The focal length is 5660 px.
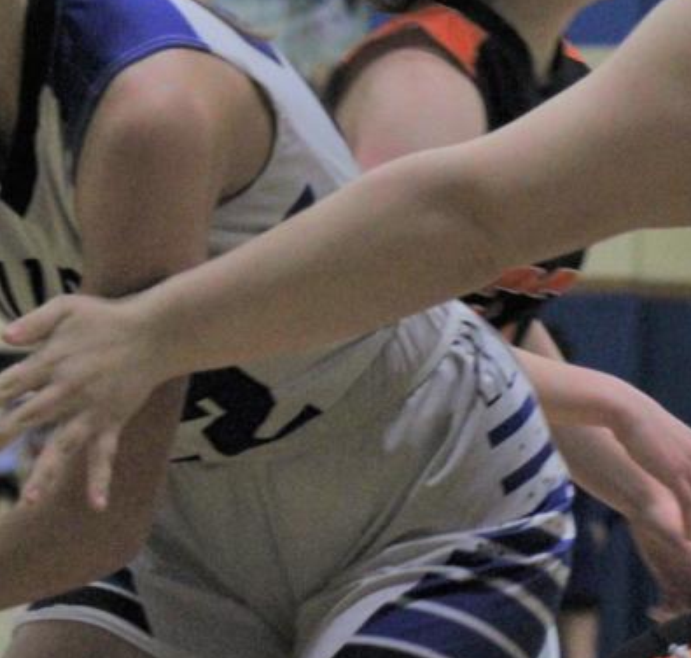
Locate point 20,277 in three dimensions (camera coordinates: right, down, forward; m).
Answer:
(-0.31, -0.05, 5.37)

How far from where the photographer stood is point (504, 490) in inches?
218

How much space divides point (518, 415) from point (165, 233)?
3.18 feet

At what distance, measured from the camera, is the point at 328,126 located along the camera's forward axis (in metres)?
5.45

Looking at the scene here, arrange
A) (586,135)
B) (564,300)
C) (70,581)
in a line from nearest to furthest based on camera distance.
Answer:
(586,135) < (70,581) < (564,300)

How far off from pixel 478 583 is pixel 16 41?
2.29 feet

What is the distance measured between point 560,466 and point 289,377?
0.55 metres

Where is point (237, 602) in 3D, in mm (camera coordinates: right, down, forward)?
(-105, 265, 5470)

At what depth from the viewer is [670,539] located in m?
5.68

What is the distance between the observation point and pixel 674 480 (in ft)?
17.9

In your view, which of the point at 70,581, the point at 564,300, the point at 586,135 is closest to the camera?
the point at 586,135

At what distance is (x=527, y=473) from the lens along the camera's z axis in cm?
560

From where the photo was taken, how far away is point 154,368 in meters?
3.95

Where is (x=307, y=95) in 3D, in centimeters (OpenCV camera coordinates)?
(-4, -22, 542)

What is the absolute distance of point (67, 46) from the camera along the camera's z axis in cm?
508

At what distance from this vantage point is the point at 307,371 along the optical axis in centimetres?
528

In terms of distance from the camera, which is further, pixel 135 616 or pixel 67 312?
pixel 135 616

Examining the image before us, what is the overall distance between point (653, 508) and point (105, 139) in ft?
3.60

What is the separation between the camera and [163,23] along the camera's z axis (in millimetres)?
5081

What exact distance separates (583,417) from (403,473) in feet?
1.07

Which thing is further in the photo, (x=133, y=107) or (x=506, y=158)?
(x=133, y=107)

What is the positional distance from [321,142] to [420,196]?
148 centimetres

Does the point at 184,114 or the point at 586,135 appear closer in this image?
the point at 586,135
